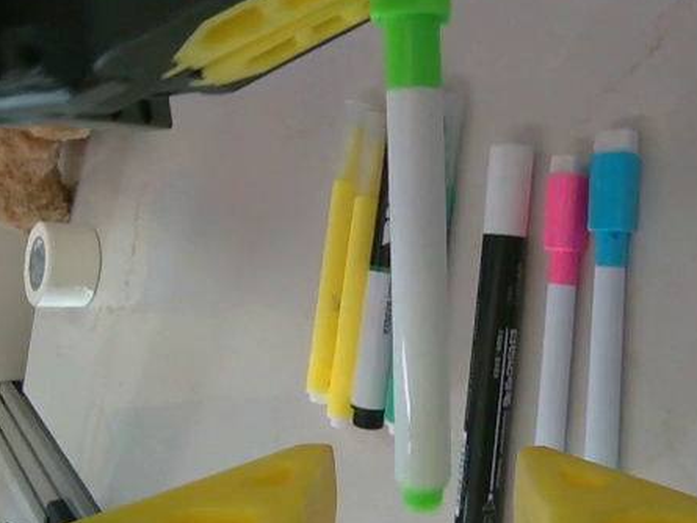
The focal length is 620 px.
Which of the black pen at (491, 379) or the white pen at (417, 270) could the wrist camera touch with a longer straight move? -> The black pen
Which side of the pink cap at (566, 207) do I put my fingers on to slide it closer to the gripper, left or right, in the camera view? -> Right
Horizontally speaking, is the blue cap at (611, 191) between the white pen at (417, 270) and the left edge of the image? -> No
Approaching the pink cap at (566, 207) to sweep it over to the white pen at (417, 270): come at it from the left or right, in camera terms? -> Right
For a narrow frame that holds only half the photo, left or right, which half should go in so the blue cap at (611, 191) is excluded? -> Left
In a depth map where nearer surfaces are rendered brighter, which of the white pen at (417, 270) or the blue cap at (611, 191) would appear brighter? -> The white pen
